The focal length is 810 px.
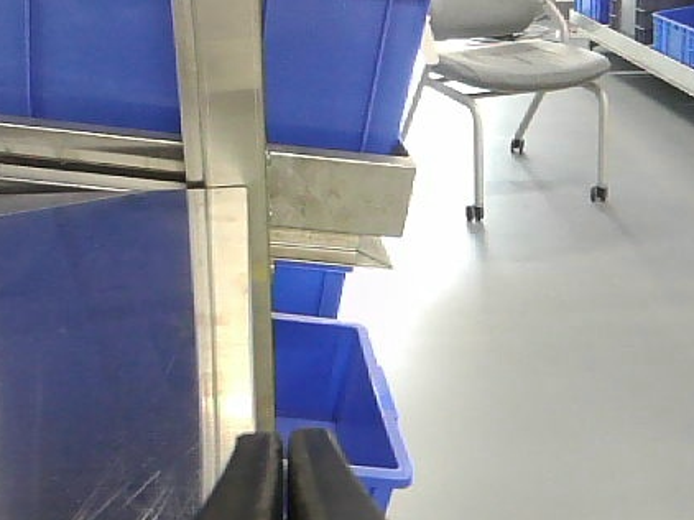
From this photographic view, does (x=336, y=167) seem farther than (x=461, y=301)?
No

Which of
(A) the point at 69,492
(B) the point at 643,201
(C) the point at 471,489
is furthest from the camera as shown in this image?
(B) the point at 643,201

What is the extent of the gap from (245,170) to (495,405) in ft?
3.86

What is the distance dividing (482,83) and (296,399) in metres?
1.50

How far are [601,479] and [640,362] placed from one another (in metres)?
0.43

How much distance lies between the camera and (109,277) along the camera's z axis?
50.2 cm

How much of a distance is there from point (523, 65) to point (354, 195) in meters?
1.92

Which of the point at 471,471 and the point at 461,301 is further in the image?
the point at 461,301

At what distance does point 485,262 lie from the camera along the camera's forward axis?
226.7cm

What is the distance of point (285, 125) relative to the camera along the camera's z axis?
737mm

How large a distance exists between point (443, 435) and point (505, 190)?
4.353ft

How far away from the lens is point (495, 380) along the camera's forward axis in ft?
5.81

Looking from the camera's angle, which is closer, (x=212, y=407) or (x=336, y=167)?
(x=212, y=407)

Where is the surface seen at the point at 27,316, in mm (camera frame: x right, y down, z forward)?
(-183, 32, 453)

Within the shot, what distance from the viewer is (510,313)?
2.03 m

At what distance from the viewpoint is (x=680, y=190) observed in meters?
2.78

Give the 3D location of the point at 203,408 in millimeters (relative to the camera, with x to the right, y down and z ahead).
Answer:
(-69, 72, 385)

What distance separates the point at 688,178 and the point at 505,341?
4.326 feet

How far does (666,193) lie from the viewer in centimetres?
275.0

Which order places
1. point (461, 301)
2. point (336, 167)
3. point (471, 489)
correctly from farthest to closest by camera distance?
point (461, 301) → point (471, 489) → point (336, 167)

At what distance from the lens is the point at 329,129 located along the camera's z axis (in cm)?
74.2

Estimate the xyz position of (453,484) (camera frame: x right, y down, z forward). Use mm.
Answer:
(189, 404, 1474)

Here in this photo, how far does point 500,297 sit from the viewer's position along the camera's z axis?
2101 millimetres
